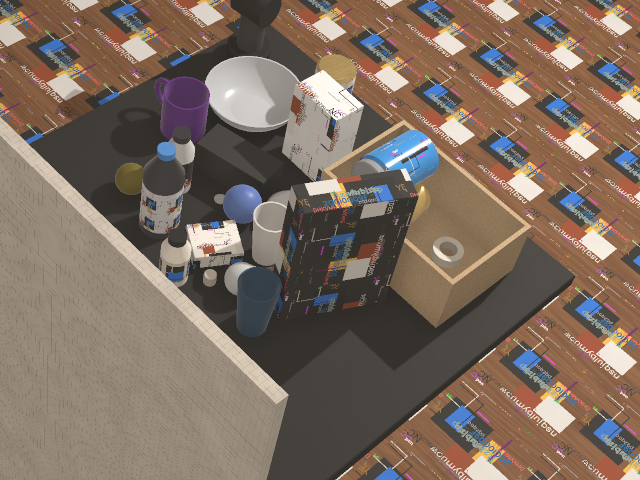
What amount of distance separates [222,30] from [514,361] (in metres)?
1.220

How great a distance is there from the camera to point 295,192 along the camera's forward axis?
1.963m

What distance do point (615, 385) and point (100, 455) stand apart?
1.397m

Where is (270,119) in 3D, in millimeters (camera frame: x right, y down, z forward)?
(-91, -221, 2425)

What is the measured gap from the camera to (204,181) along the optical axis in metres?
2.312

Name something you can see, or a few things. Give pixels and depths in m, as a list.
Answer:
- ball (241,203): 2.216 m

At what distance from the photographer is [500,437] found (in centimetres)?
288.0

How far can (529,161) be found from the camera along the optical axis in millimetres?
3423

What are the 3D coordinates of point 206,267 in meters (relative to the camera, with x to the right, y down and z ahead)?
(-0.188, 0.046, 2.195)

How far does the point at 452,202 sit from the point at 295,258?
40.7 cm

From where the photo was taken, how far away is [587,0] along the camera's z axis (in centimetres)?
387.7

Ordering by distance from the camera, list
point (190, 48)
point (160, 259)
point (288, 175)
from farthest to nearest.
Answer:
point (190, 48) > point (288, 175) > point (160, 259)

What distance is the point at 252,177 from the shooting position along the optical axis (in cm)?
225.4

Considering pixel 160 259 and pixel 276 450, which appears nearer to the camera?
pixel 276 450

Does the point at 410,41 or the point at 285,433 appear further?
the point at 410,41

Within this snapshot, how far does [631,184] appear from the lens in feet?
11.252

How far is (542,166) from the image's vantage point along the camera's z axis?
3419 millimetres

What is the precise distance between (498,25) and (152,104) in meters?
1.603
